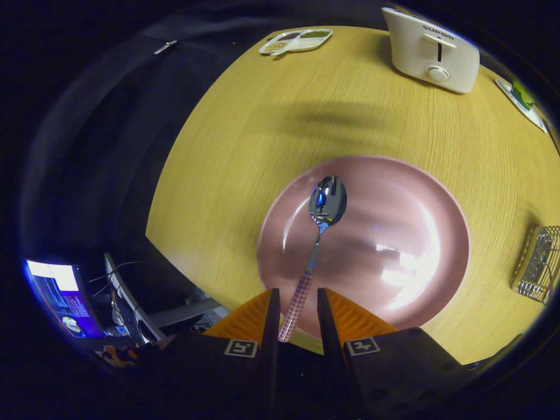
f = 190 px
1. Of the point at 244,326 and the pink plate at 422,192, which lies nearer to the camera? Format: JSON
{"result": "point at 244,326"}
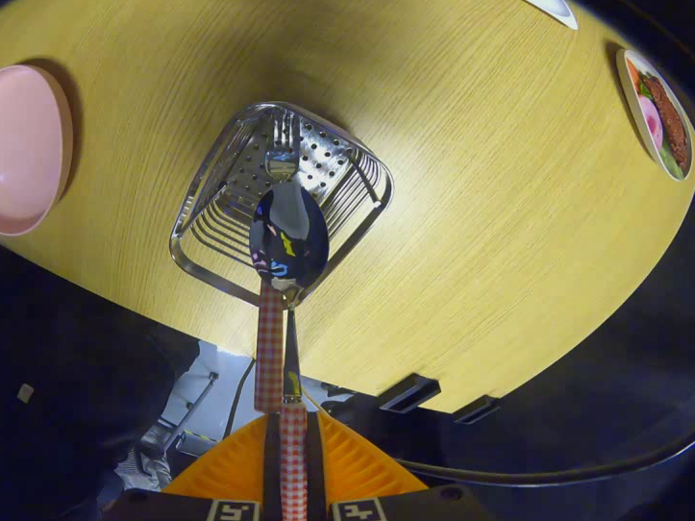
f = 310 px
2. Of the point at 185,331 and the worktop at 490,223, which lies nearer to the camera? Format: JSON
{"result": "worktop at 490,223"}
